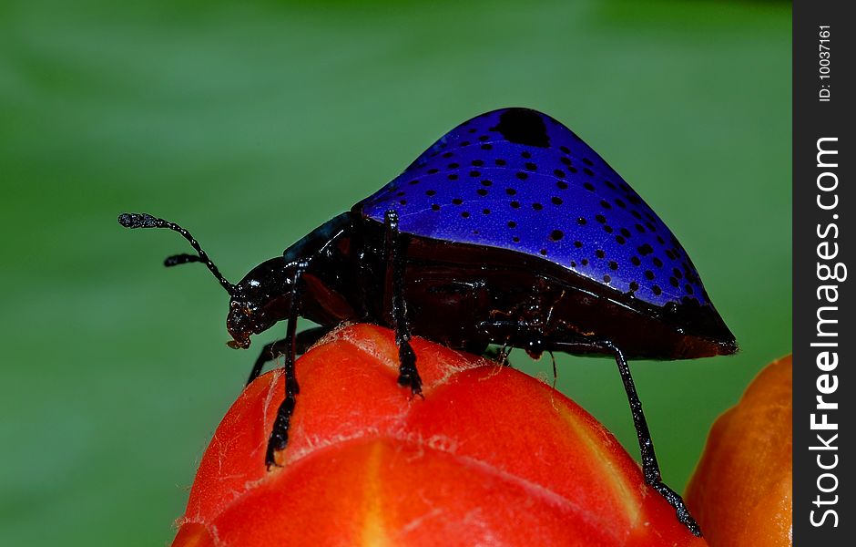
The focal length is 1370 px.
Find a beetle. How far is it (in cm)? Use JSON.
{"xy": [487, 267], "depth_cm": 5.3}
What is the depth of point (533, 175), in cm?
5.2
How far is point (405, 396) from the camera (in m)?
0.041
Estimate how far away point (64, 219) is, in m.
0.072
